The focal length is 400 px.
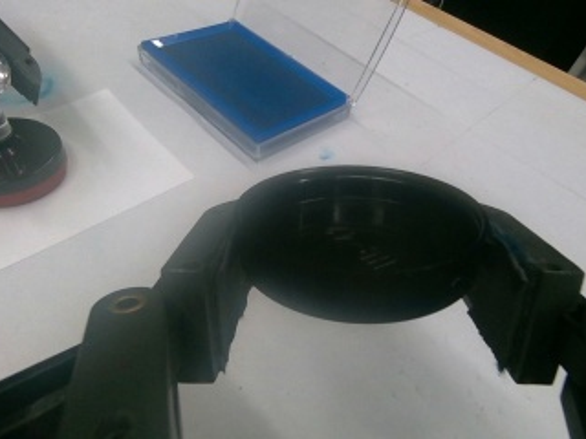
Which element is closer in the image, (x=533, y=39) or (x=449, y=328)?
(x=449, y=328)

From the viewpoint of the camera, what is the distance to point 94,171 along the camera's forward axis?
227 mm

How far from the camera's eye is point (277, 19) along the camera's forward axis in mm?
330

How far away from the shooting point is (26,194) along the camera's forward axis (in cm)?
20.2

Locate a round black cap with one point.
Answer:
(358,240)

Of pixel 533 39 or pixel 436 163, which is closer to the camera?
pixel 436 163

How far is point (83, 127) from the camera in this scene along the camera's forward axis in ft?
0.82

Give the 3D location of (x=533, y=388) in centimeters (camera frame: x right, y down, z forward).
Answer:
(10.8, 7.6, 17.1)

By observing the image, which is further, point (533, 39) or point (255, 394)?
point (533, 39)

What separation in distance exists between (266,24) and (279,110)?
0.422 ft

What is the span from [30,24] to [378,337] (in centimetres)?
34.3

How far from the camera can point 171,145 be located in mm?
248

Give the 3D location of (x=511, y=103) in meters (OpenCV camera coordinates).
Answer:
(0.192, -0.102, 0.335)

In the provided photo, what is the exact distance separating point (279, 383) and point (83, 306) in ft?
0.29

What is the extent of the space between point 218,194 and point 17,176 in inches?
3.67

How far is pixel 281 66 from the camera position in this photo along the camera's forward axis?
11.59 inches

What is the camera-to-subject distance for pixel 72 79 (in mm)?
280

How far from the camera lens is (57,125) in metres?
0.25
